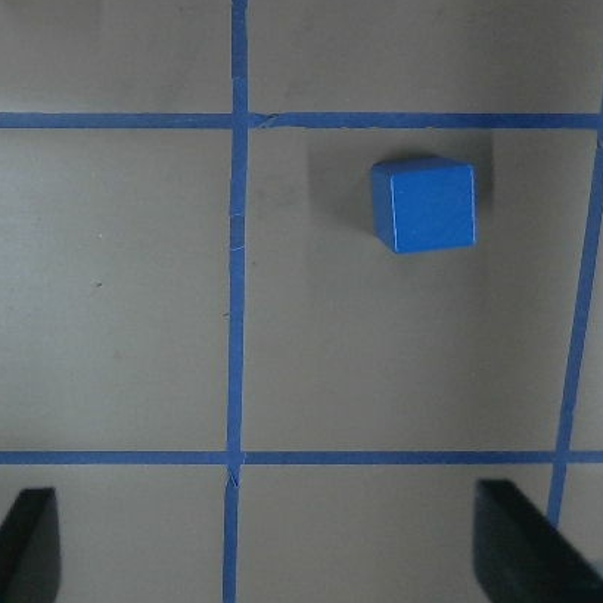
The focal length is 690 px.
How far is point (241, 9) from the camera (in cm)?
42.7
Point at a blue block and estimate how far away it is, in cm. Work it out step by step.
Position in the image: (422, 196)
Edges: (373, 208), (473, 201)
Size in the image = sqrt((473 - 373)^2 + (208 - 201)^2) = 100 px
Real size ≈ 6.2 cm
Distance from the camera = focal length * real size / size in the image = 690 * 6.2 / 100 = 42.8 cm
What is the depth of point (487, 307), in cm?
47.2
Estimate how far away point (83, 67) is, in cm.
43.5
